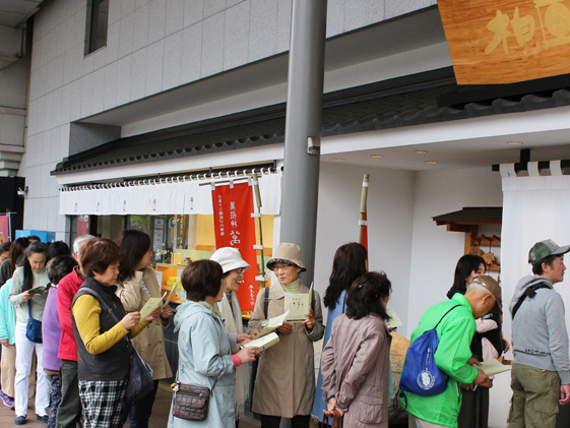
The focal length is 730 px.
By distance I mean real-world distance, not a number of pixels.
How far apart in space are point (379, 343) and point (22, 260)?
460 cm

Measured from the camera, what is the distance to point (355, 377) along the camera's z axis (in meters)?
4.92

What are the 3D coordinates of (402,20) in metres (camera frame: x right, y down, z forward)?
(1.27, -2.07, 7.91)

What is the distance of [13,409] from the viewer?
8335 millimetres

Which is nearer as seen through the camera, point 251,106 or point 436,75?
point 436,75

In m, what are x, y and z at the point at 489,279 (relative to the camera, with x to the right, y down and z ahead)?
(1.66, 0.53, 5.97)

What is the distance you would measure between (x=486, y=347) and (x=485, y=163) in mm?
2748

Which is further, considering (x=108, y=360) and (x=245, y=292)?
(x=245, y=292)

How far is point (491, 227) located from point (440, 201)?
81 cm

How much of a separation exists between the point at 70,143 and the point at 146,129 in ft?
6.21

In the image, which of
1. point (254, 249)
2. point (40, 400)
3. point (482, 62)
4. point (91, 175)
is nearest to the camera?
point (482, 62)

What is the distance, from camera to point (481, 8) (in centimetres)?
624

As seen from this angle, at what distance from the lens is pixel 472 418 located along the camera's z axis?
253 inches

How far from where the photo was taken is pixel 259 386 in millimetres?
5743

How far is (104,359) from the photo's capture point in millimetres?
5114

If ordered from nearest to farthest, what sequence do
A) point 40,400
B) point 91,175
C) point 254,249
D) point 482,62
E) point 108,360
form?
1. point 108,360
2. point 482,62
3. point 40,400
4. point 254,249
5. point 91,175

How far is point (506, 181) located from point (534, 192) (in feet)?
1.15

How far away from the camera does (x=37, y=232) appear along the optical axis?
17570 millimetres

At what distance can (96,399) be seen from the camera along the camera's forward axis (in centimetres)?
509

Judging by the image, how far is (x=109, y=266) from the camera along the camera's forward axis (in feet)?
16.9

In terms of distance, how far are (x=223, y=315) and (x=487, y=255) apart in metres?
3.87

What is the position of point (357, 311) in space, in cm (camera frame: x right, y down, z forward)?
(50, 67, 503)
